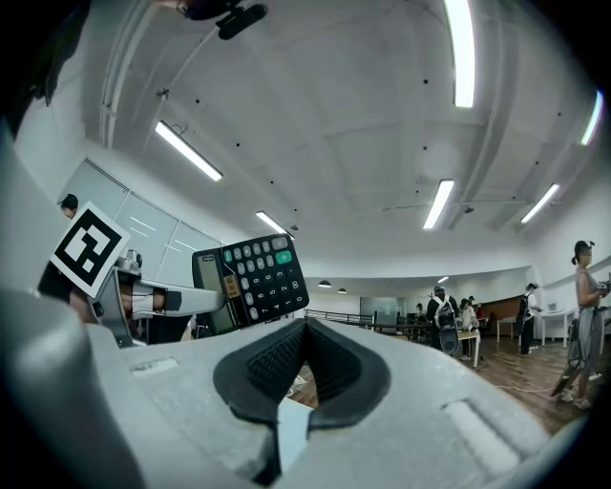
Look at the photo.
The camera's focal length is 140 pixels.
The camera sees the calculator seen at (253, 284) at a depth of 19.2 centimeters.
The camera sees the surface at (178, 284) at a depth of 217.8 centimeters.
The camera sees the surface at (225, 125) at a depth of 183.5 centimeters.
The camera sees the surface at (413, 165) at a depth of 205.4 centimeters.
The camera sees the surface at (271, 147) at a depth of 225.8 centimeters.
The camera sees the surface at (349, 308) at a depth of 634.3 centimeters.
